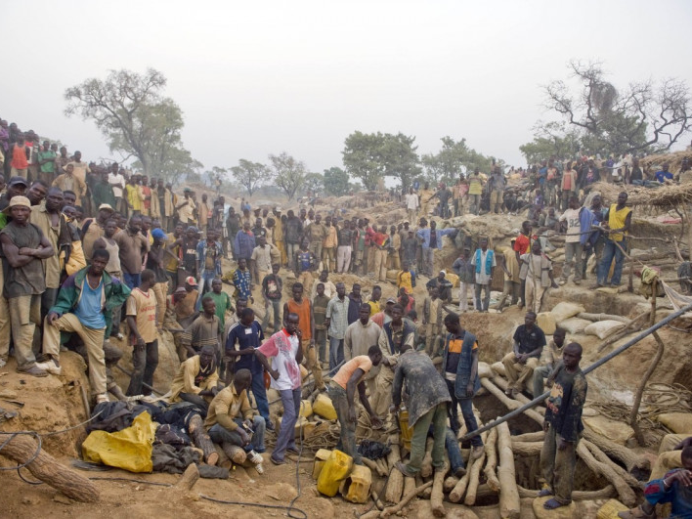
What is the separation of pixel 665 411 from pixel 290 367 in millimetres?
5528

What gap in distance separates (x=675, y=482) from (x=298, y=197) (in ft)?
142

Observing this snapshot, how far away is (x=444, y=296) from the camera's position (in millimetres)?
13055

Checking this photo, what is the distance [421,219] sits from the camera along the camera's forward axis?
16.8 meters

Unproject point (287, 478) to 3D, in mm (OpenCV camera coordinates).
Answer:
(-740, 2788, 6320)

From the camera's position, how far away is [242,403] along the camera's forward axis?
6547 millimetres

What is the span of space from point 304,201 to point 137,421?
103ft

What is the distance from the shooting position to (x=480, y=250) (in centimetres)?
1315

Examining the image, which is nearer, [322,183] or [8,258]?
[8,258]

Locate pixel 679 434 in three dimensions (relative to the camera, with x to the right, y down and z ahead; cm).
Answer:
(419, 220, 624)

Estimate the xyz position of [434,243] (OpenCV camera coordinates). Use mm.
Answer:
(2977, -526, 16703)

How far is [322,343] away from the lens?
38.0ft

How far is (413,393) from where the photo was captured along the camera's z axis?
600cm

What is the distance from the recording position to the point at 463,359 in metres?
6.57

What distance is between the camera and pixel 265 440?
7266 millimetres

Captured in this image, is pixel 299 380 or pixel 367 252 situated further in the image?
pixel 367 252

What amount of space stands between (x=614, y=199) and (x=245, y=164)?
38.7 m

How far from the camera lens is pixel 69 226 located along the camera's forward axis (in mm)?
7090

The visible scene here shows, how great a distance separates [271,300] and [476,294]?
5.64m

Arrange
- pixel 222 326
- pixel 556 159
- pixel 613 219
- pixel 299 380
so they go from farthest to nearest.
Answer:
pixel 556 159 → pixel 613 219 → pixel 222 326 → pixel 299 380

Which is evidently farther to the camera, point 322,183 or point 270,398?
point 322,183

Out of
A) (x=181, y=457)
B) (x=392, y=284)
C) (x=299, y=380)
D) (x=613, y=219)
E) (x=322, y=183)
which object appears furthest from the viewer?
(x=322, y=183)

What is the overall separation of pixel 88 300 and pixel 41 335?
2.72 feet
